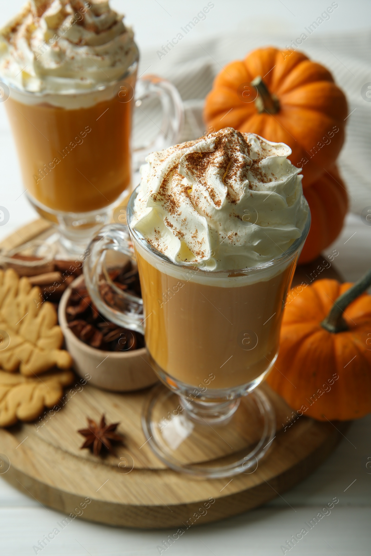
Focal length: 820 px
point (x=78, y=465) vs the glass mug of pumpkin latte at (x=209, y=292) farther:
point (x=78, y=465)
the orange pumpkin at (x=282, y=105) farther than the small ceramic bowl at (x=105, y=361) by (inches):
3.5
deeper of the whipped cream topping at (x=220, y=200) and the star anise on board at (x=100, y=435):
star anise on board
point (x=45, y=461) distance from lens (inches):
16.8
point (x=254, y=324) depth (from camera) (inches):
14.9
